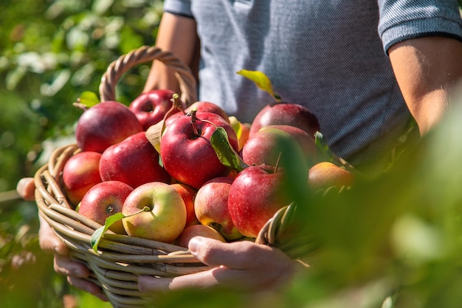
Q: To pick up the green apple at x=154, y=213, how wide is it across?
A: roughly 66 mm
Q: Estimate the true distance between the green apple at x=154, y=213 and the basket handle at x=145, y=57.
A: roughly 301 mm
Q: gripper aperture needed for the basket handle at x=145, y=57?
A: roughly 113 mm
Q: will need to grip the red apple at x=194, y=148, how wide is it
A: roughly 82 mm
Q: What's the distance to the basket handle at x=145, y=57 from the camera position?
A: roughly 1050 mm
